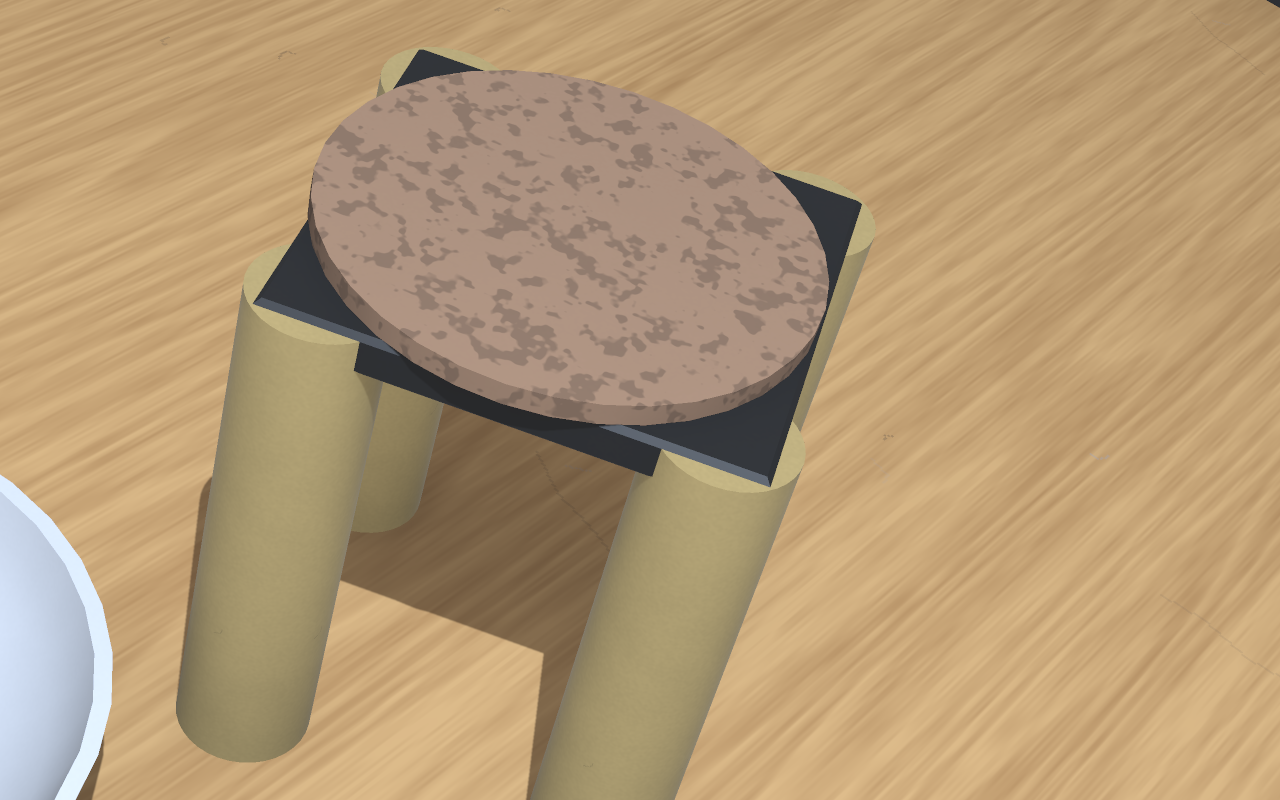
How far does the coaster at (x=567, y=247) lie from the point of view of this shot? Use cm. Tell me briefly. That's 38.3 cm.
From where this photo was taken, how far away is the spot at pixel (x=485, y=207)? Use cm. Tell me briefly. Maybe 38.6 cm.
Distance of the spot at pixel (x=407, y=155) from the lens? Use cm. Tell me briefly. The camera is 39.1 cm from the spot at pixel (x=407, y=155).
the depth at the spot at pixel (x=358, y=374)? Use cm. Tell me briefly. Roughly 36.7 cm.
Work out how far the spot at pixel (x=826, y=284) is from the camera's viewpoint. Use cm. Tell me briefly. It's about 39.2 cm away.
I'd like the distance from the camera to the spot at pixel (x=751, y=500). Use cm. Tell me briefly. Looks like 35.8 cm.
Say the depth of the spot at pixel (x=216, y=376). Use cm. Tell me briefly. Approximately 49.8 cm.
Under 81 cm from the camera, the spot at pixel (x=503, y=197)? Yes.
